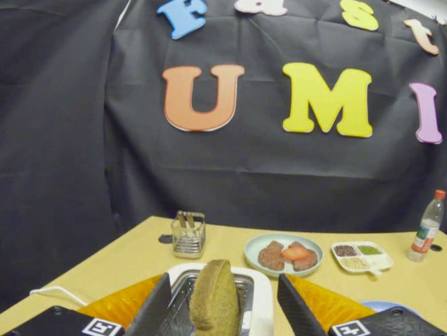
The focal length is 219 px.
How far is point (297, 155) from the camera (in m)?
0.766
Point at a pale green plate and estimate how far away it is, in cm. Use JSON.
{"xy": [283, 245], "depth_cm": 57.3}
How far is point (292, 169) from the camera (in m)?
0.776
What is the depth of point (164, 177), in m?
0.834
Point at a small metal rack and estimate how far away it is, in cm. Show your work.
Position in the image: (189, 234)
Edge pixels: (171, 234), (205, 234)
Size in the image = 205 − 171 = 34 px
True size ≈ 8.3 cm
Distance from the camera = focal length × true size / size in the image = 219 × 8.3 / 34 = 53.5 cm
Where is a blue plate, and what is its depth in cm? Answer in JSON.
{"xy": [385, 305], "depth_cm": 24.9}
